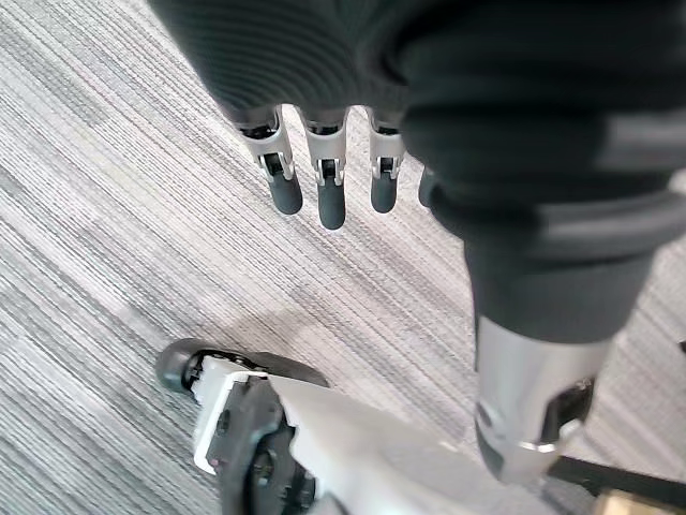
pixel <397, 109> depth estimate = 7.4 centimetres
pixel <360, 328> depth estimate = 48.7 centimetres
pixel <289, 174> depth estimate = 15.4 centimetres
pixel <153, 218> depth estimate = 45.8 centimetres
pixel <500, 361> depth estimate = 6.2 centimetres
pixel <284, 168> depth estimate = 14.8 centimetres
